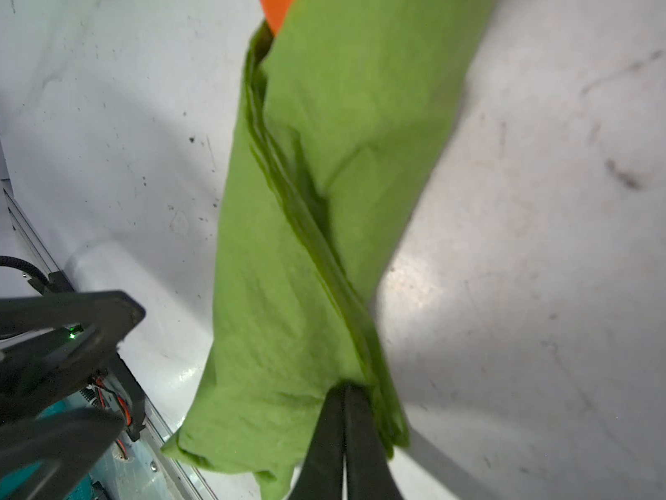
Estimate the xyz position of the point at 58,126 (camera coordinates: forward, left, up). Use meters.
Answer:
(0.214, 0.204, 0.086)

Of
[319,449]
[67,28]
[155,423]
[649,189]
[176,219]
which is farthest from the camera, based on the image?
[155,423]

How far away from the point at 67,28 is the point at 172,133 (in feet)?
0.385

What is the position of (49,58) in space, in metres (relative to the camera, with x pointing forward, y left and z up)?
(0.192, 0.190, 0.121)

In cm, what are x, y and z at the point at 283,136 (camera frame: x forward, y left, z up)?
(6.3, 1.1, 2.4)

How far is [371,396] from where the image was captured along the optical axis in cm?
8.5

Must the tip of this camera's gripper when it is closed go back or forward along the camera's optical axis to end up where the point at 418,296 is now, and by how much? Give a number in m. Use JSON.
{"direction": "back", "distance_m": 0.020}

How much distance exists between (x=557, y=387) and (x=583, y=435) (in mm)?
11

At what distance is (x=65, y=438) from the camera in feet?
0.261

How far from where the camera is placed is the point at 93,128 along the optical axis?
0.579 ft

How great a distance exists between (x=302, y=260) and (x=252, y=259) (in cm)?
1.6

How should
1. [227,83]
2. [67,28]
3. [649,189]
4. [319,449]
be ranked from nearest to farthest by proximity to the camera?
1. [649,189]
2. [319,449]
3. [227,83]
4. [67,28]

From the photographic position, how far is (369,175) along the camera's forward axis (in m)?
0.060

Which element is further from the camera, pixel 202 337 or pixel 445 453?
pixel 202 337

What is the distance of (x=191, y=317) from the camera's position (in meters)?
0.158

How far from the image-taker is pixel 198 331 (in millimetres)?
157

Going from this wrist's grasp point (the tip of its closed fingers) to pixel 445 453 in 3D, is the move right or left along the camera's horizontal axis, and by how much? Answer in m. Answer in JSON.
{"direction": "right", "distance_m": 0.030}

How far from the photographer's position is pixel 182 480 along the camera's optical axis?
9.57 inches

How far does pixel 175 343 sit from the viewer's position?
180 mm

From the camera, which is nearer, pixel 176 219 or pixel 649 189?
pixel 649 189

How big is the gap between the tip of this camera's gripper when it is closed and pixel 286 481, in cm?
5.3

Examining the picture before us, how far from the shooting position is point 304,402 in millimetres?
90

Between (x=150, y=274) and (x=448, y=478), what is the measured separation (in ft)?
0.596

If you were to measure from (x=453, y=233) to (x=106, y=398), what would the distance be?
380 millimetres

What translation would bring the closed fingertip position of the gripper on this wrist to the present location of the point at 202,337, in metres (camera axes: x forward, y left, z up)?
(0.061, 0.073, 0.004)

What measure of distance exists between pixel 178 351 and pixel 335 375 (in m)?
0.139
